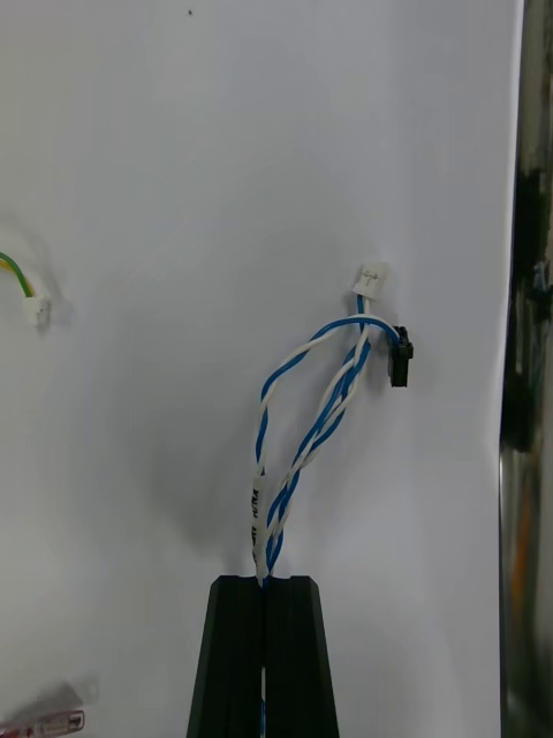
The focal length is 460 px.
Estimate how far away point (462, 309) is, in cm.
10.2
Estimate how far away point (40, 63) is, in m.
0.085
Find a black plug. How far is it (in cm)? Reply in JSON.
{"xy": [398, 358], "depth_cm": 10.0}
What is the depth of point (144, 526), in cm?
11.2
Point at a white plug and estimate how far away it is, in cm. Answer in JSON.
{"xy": [37, 311], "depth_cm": 9.5}
